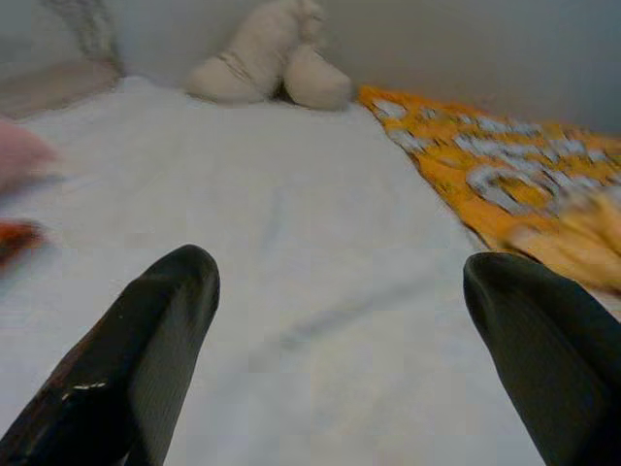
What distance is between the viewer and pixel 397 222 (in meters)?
0.54

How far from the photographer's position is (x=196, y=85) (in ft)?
3.37

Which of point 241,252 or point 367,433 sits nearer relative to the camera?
point 367,433

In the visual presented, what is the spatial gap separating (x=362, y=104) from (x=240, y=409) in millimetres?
1081

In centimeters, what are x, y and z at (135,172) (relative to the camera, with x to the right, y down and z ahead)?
(-25.4, -8.3, 57.1)

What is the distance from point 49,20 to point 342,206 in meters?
0.83

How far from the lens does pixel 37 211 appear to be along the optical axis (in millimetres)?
437

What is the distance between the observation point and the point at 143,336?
0.06 metres

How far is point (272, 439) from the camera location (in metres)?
0.25

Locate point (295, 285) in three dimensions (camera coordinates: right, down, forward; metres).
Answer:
(-0.014, 0.056, 0.387)

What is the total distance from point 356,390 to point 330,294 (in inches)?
4.24

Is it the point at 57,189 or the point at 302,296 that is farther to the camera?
the point at 57,189

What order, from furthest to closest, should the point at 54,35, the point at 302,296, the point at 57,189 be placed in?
the point at 54,35, the point at 57,189, the point at 302,296

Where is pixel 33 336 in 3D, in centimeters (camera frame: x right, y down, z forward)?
(-20.4, 7.9, 28.9)

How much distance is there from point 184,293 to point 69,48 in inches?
43.66

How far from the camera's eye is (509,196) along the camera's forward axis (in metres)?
0.65

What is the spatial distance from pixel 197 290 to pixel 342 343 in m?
0.26

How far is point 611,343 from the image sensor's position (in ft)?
0.20

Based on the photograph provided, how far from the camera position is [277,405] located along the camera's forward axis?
10.68 inches

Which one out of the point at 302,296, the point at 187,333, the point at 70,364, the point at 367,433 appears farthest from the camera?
the point at 302,296

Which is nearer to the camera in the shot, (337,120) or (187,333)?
(187,333)

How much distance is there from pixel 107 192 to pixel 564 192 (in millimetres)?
739

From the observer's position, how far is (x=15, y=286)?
325mm
